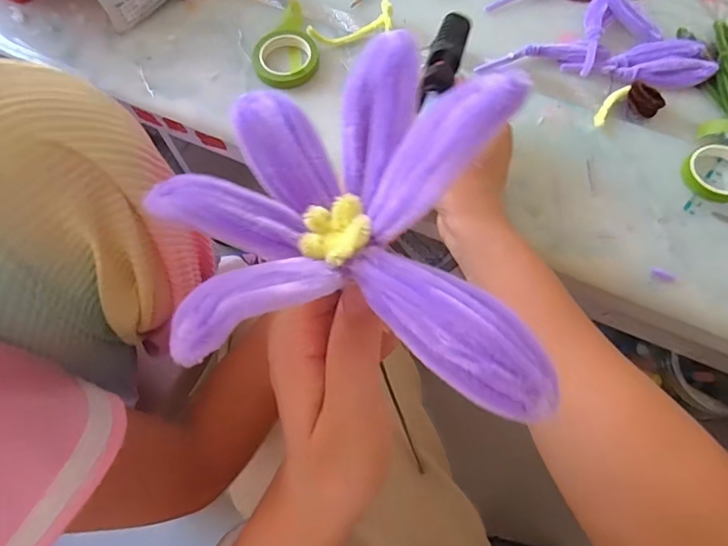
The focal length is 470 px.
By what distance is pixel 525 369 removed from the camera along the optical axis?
14.3 cm

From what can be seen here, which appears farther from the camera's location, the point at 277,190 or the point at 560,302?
the point at 560,302

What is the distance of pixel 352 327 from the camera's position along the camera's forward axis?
0.175 metres

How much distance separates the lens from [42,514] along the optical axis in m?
0.179

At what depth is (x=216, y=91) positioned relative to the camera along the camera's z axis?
17.13 inches

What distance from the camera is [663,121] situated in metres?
0.439

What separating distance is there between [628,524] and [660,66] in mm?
388

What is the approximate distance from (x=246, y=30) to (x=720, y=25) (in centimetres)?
47.3

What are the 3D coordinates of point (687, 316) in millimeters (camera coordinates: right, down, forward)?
(246, 32, 374)

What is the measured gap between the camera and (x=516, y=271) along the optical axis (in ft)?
0.955

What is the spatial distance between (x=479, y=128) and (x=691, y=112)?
42.3 cm

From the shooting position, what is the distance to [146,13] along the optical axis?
45.6 centimetres

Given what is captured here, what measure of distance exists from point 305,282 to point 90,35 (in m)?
0.485

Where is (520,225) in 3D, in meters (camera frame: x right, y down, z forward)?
(0.130, -0.041, 0.398)

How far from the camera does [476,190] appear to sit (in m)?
0.297

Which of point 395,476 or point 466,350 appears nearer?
point 466,350

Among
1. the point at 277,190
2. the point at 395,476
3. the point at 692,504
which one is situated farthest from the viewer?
the point at 395,476

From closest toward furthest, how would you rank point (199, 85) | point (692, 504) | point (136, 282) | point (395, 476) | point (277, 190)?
point (277, 190) < point (136, 282) < point (692, 504) < point (395, 476) < point (199, 85)

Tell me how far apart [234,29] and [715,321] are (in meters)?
0.498

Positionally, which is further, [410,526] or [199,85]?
[199,85]

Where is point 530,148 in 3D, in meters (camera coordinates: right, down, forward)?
(0.148, -0.112, 0.418)

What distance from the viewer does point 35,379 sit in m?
0.193

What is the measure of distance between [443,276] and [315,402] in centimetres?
7.0
